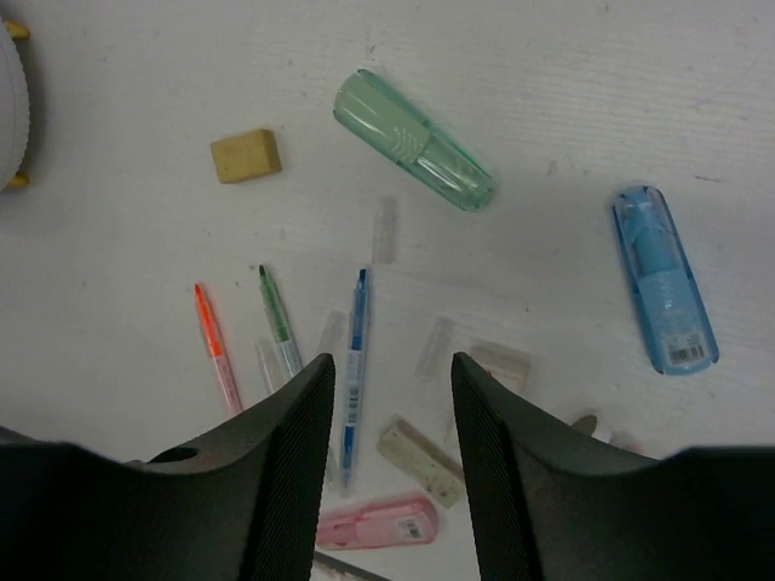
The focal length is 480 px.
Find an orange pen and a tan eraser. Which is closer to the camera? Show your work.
Orange pen: pixel (213, 341), depth ≈ 29.3 cm
Tan eraser: pixel (246, 156), depth ≈ 24.5 cm
Comparison: 24.5 < 29.3
Closer to the camera: tan eraser
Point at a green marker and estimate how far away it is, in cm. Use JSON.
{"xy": [273, 305], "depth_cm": 27.4}
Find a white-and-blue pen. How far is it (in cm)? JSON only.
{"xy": [359, 317], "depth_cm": 25.8}
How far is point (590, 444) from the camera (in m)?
0.077
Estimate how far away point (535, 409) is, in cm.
9.7
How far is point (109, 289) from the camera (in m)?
0.314
